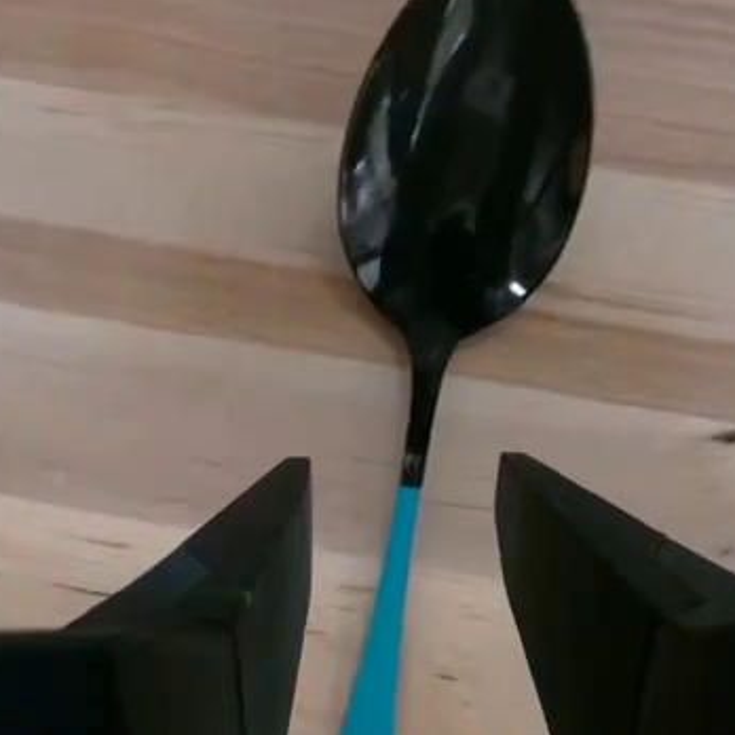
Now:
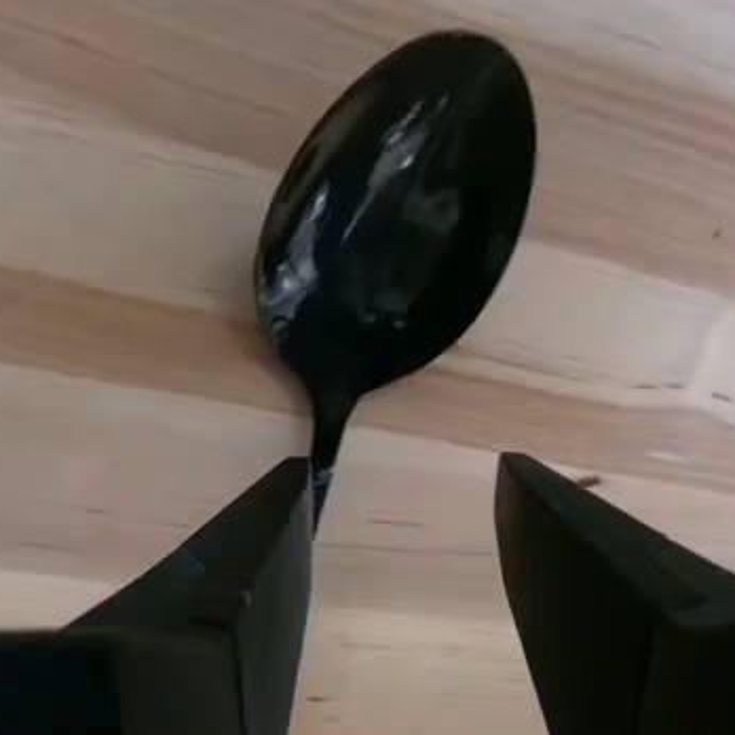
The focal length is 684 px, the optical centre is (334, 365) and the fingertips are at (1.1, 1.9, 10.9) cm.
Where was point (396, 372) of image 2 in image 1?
[487, 319]
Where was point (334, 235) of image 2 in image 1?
[402, 143]
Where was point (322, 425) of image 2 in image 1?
[419, 378]
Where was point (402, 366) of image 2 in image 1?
[494, 312]
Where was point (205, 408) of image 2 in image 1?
[313, 363]
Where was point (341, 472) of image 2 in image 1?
[442, 427]
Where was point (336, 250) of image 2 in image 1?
[406, 155]
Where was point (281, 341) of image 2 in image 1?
[374, 289]
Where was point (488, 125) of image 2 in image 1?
[535, 19]
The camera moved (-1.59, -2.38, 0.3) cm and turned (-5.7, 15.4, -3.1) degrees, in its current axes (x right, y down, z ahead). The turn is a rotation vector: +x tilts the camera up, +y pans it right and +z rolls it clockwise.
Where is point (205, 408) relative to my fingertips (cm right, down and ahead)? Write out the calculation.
In image 1: (313, 363)
Lens distortion: small
With the camera's turn undone = (313, 363) rotated by (5.7, -15.4, 3.1) degrees = (124, 286)
Shift in y = 286 - 408 = -122 px
Pixels from centre = 286 - 365 = -79 px
Depth = (focal length * move down - pixels from centre * move ahead) / shift = (684 * (-2.38) - (-79) * 0.3) / (-122) = (-1627.92 - (-23.7)) / (-122) = -1604.22 / (-122) = 13.1 cm
Right of the camera = (x - centre x) * depth / focal length = (205 - 334) * 13.1 / 684 = -2.5 cm
Down from the camera = (y - centre y) * depth / focal length = (408 - 365) * 13.1 / 684 = 0.8 cm
From the fingertips = (right, down, depth) - fingertips = (-2.5, 0.8, 13.1) - (1.1, 1.9, 10.9) = (-3.6, -1.1, 2.2) cm
Would closing now pinch that exact spot? no
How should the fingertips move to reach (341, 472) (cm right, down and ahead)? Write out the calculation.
In image 1: (442, 427)
Lens distortion: small
With the camera's turn undone = (442, 427) rotated by (5.7, -15.4, 3.1) degrees = (255, 359)
Shift in y = 359 - 472 = -113 px
Pixels from centre = 359 - 365 = -6 px
Depth = (focal length * move down - pixels from centre * move ahead) / shift = (684 * (-2.38) - (-6) * 0.3) / (-113) = (-1627.92 - (-1.8)) / (-113) = -1626.12 / (-113) = 14.4 cm
Right of the camera = (x - centre x) * depth / focal length = (341 - 334) * 14.4 / 684 = 0.1 cm
Down from the camera = (y - centre y) * depth / focal length = (472 - 365) * 14.4 / 684 = 2.3 cm
From the fingertips = (right, down, depth) - fingertips = (0.1, 2.3, 14.4) - (1.1, 1.9, 10.9) = (-1.0, 0.4, 3.5) cm
Would closing now pinch that exact spot? no
